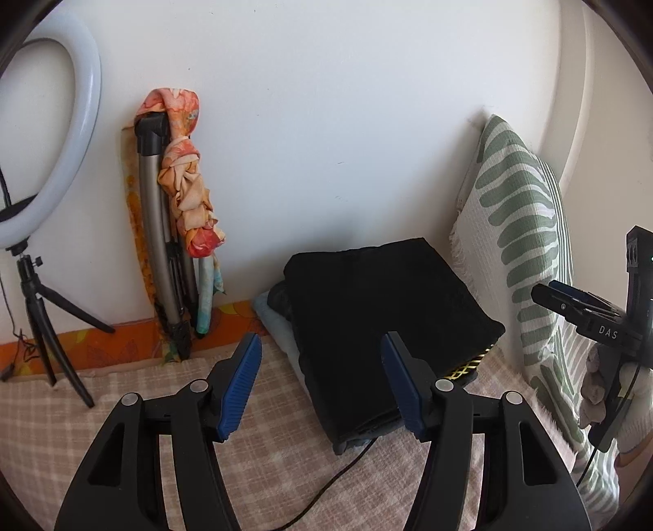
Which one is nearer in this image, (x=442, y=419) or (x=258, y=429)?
(x=442, y=419)

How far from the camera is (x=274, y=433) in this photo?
0.251m

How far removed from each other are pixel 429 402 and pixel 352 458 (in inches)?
9.83

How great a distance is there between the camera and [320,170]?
0.328 metres

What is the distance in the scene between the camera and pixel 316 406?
0.807 ft

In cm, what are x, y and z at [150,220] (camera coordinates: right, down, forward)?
(-16.4, -4.8, 19.7)

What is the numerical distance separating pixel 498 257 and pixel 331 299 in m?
0.372

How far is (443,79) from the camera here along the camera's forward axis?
0.981 feet

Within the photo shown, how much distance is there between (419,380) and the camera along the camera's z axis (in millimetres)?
79

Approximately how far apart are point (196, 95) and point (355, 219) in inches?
12.05

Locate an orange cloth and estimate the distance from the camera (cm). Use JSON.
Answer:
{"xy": [183, 196], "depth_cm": 20.0}

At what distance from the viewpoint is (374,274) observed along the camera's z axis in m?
0.342

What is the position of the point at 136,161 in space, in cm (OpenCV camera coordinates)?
(-19.6, -11.5, 19.3)

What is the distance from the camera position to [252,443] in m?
0.234

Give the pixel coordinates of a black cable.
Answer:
(329, 484)

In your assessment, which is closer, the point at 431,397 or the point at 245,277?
the point at 431,397

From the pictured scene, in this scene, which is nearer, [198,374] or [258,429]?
[258,429]

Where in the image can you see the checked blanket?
(102, 408)

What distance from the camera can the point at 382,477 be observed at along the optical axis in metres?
0.219

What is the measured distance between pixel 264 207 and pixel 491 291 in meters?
0.462

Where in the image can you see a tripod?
[38, 316]
